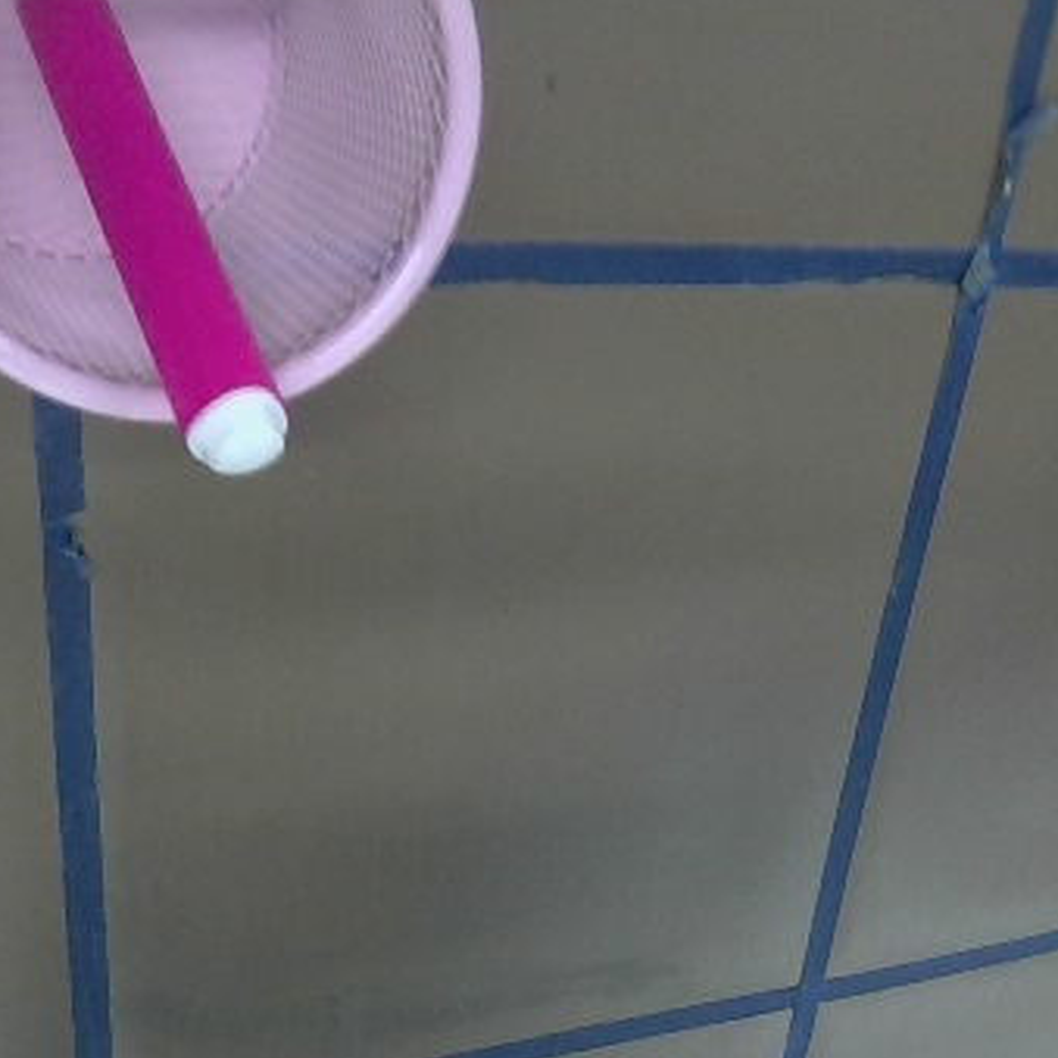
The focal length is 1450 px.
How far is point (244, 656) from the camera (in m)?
0.358
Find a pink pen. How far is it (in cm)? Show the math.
Position in the image: (229, 410)
Edge pixels: (105, 231), (188, 196)
Size in pixels = √((188 - 105)² + (231 - 196)²) = 90 px
True size ≈ 1.4 cm
Distance from the camera = focal length × true size / size in pixels = 1450 × 1.4 / 90 = 22.6 cm
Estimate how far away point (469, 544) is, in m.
0.366
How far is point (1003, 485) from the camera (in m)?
0.421
